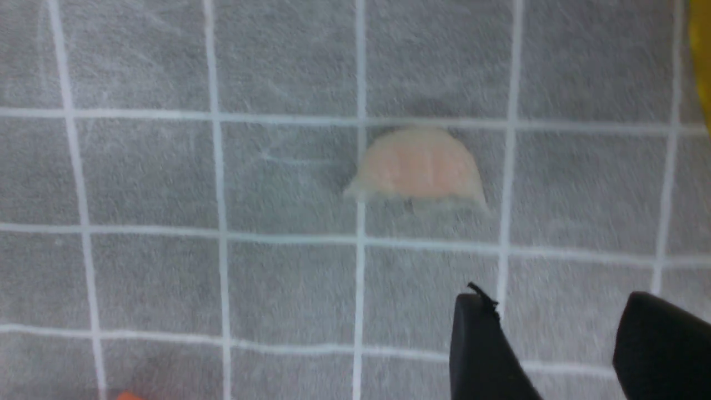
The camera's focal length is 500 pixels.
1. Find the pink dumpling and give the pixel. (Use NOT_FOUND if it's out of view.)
(x=417, y=166)
